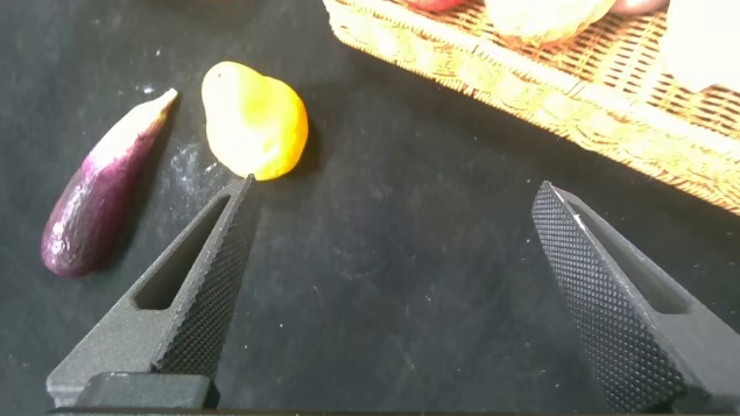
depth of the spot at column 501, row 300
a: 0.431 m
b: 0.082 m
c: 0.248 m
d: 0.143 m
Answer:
c: 0.248 m
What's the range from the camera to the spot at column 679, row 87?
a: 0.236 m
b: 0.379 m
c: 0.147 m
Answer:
a: 0.236 m
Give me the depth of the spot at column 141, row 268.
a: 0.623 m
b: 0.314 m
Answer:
b: 0.314 m
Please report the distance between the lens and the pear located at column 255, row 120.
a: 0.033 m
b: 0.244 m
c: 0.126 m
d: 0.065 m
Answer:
b: 0.244 m
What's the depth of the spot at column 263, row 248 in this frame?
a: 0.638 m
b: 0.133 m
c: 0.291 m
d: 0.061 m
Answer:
c: 0.291 m
